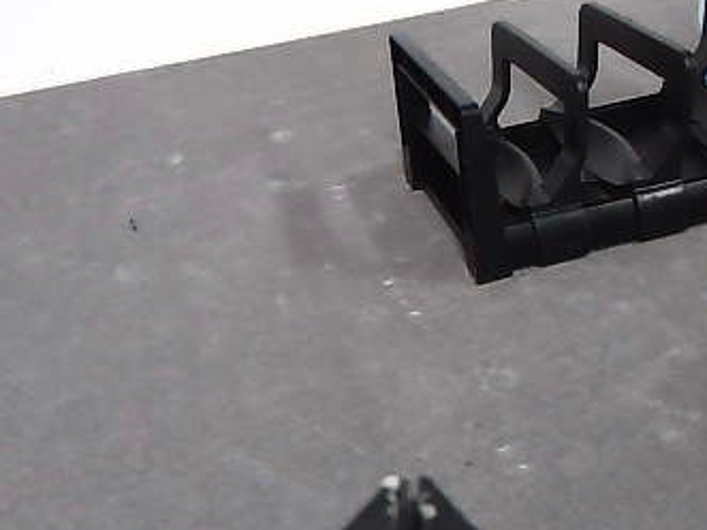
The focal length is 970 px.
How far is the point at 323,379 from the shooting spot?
0.367 metres

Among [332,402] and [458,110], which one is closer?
[332,402]

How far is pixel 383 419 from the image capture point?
341mm

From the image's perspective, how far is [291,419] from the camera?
348mm

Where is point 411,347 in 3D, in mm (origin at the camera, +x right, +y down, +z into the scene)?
(23, 32, 377)

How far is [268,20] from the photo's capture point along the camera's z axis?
29.82 inches

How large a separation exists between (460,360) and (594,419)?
0.061 m

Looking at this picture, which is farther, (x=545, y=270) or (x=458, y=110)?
(x=545, y=270)

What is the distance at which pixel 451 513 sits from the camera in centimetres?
11.5

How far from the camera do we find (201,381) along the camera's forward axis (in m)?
0.377

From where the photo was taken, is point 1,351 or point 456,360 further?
point 1,351

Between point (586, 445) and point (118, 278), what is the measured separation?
24.1 centimetres

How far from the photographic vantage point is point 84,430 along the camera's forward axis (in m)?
0.359

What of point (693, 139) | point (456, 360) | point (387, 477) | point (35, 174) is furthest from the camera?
point (35, 174)

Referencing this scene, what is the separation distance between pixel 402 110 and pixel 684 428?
23.8cm

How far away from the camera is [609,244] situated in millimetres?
421

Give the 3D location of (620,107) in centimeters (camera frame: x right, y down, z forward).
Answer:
(14.1, -8.3, 51.0)

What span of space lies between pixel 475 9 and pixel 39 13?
1.065 ft

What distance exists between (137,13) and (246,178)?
0.253 meters

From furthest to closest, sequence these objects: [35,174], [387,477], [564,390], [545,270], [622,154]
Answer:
[35,174]
[622,154]
[545,270]
[564,390]
[387,477]

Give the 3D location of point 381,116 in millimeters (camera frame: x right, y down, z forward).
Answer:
(17, -90, 594)

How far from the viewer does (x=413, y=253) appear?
0.442 metres

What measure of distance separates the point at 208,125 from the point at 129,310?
0.214m
